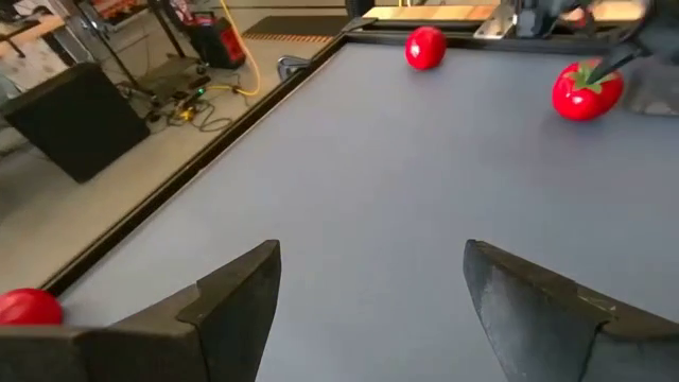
**Question:** Compared to 6 in, is the round glossy red toy fruit at pixel [425, 42] wider? Reply YES or NO.
**Answer:** NO.

**Question:** What's the camera's distance to the glossy red tomato at pixel [580, 100]? Use a full sentence.
**Answer:** Seen from the camera, the glossy red tomato at pixel [580, 100] lies at a depth of 15.4 in.

**Question:** Camera-to-round glossy red toy fruit at pixel [425, 42] range? Use a full sentence.
**Answer:** The depth at the round glossy red toy fruit at pixel [425, 42] is 22.4 in.

